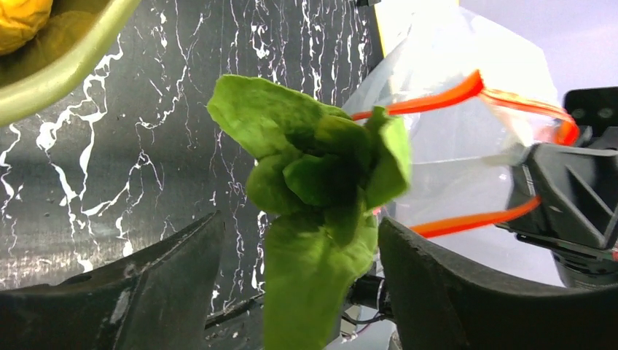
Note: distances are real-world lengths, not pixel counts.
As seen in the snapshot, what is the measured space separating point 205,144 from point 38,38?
208 mm

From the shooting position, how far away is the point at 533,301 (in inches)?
1.79

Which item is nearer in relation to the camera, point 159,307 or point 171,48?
point 159,307

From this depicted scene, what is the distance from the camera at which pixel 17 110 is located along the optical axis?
0.278ft

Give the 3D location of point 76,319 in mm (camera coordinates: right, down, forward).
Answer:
(-39, 24, 54)

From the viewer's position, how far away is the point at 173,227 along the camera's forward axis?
31.0 cm

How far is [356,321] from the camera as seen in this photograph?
62.6 cm

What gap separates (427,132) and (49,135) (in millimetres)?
257

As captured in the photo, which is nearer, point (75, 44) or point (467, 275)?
point (467, 275)

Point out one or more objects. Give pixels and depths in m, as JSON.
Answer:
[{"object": "leaf", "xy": [321, 167], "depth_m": 0.137}, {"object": "bag", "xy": [452, 131], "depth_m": 0.171}]

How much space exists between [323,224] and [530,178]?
13.3 cm

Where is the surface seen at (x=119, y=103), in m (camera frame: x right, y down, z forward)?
(-0.156, -0.063, 0.264)

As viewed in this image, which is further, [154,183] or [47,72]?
[154,183]

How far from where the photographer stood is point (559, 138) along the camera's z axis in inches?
7.47

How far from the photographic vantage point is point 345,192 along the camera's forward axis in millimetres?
140

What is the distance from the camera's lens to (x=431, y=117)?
168 millimetres

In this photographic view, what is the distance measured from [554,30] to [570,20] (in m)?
0.031

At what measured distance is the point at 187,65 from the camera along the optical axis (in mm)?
315
